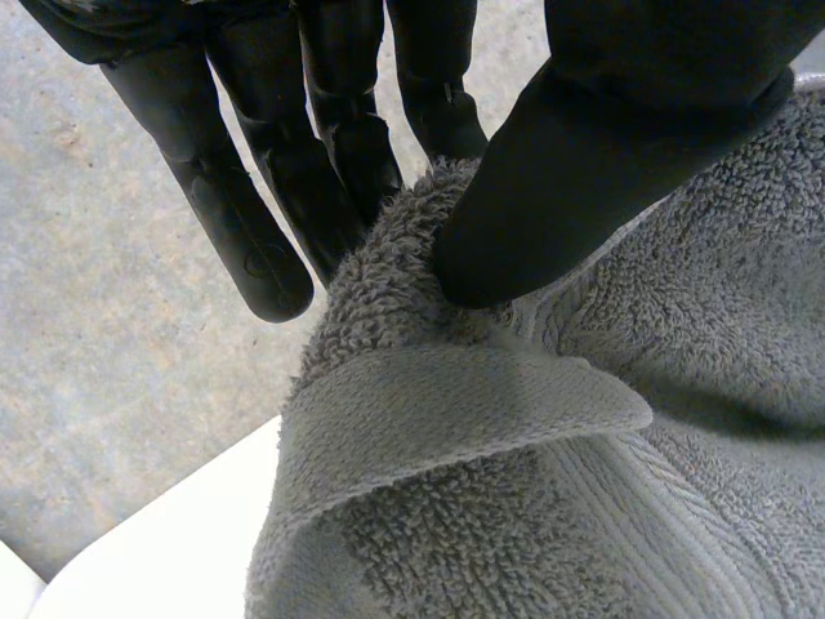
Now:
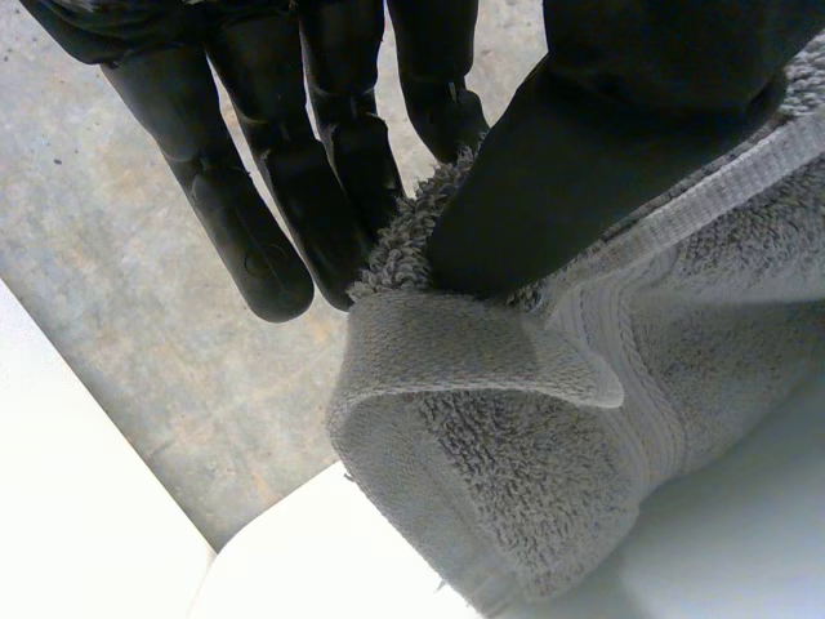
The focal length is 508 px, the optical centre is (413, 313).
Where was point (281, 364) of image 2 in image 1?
[120, 391]
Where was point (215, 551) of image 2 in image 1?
[45, 581]
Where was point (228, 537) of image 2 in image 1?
[60, 565]
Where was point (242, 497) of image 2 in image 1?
[77, 524]
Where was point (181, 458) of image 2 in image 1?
[5, 490]
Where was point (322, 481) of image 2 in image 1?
[163, 504]
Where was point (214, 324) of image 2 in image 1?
[44, 353]
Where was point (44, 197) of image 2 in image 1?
out of view
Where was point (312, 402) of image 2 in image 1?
[154, 427]
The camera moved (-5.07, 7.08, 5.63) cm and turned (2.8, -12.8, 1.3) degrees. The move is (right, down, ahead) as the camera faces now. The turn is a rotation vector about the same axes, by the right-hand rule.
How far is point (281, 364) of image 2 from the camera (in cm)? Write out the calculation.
Same point in image 1: (120, 391)
Lens distortion: small
Corrected for the turn = (120, 391) rotated by (-2.8, 12.8, -1.3) degrees = (256, 413)
Disparity in y = 413 - 364 = 49 px
Pixels from centre = 413 - 313 = 100 px
Depth = (focal length * move down - pixels from centre * move ahead) / disparity = (508 * 7.08 - 100 * 5.63) / 49 = (3596.64 - 563) / 49 = 3033.64 / 49 = 61.9 cm
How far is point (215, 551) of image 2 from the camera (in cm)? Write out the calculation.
Same point in image 1: (45, 581)
Lens distortion: small
Corrected for the turn = (45, 581) rotated by (-2.8, 12.8, -1.3) degrees = (195, 585)
Disparity in y = 585 - 551 = 34 px
Pixels from centre = 585 - 313 = 272 px
Depth = (focal length * move down - pixels from centre * move ahead) / disparity = (508 * 7.08 - 272 * 5.63) / 34 = (3596.64 - 1531.36) / 34 = 2065.28 / 34 = 60.7 cm
